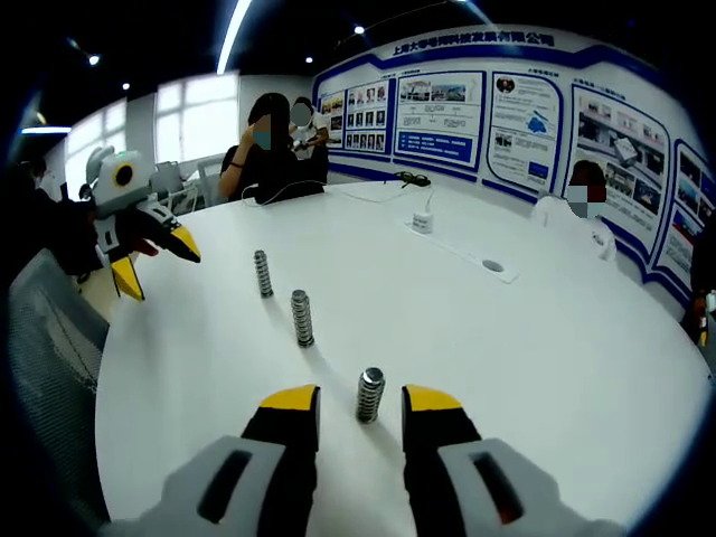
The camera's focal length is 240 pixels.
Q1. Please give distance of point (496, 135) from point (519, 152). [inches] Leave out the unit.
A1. 10.6

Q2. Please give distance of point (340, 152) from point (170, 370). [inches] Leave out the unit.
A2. 158.5

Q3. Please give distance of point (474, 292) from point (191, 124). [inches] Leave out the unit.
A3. 197.4

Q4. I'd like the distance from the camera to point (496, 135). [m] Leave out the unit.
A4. 1.554

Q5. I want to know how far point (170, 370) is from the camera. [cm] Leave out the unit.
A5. 15.7

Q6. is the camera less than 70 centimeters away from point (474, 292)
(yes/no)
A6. yes

